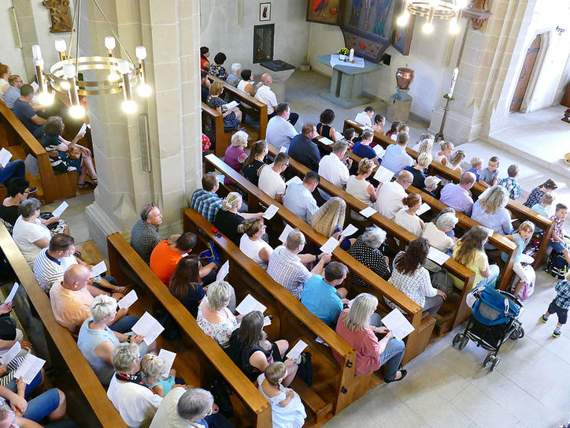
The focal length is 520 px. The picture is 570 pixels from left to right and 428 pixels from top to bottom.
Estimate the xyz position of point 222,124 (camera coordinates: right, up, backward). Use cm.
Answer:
(-102, 146, -868)

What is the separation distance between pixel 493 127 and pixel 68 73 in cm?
876

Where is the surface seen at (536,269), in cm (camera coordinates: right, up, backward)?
(339, -75, -687)

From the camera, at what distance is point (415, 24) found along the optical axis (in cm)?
1058

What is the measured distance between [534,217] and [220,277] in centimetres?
411

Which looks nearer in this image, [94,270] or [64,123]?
[94,270]

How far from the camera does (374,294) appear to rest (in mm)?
5382

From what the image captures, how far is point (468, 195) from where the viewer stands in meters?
6.46

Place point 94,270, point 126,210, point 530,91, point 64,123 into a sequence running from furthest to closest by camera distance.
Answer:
point 530,91 > point 64,123 > point 126,210 > point 94,270

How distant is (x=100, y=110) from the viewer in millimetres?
5512

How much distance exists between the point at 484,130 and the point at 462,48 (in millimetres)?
1665

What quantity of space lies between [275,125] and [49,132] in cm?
316

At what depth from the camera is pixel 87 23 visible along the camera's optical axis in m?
5.02

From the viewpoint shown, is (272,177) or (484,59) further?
(484,59)

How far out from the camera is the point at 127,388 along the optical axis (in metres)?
3.62

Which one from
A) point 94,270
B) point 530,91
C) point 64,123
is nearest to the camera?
point 94,270

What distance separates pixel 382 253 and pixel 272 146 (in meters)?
2.74

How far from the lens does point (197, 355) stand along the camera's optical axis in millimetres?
4679

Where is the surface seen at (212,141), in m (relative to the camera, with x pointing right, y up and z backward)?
(-1.20, 1.22, -8.87)

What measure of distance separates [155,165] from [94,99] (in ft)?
2.96

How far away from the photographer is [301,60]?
13.5m

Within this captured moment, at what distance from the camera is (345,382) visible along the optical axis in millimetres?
4554

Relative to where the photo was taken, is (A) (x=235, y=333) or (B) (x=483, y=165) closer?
(A) (x=235, y=333)
